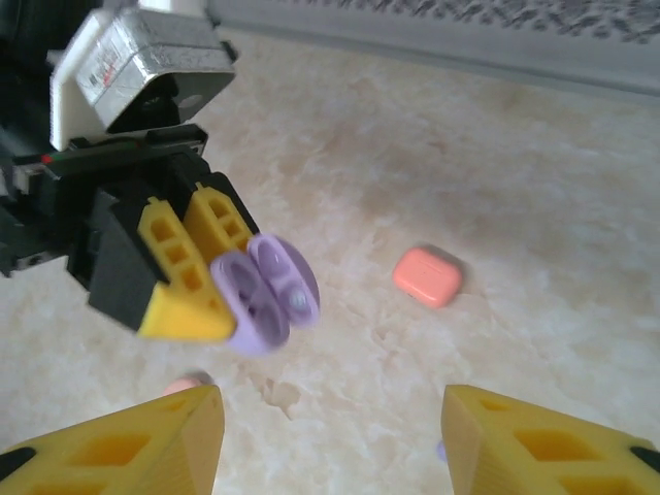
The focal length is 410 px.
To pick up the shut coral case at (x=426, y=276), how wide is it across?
Just about 5.8 centimetres.
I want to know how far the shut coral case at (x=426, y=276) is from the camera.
It's 36.6 centimetres away.
